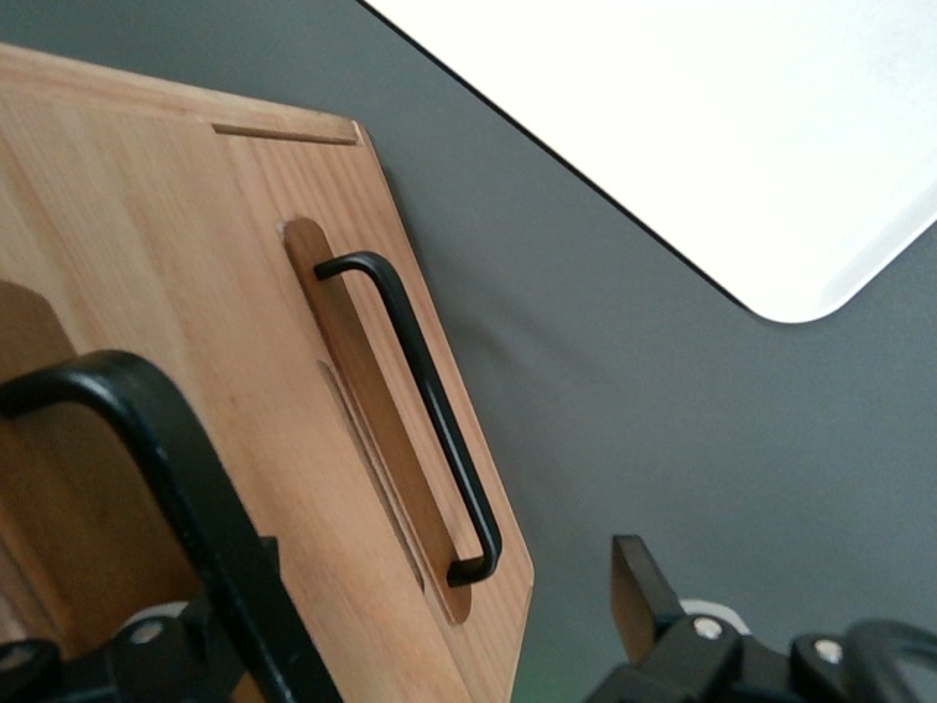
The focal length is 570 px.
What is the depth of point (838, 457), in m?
0.348
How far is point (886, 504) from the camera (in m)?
0.350
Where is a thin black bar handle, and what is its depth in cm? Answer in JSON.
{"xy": [119, 384], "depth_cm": 10.2}
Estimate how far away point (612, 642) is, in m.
0.434
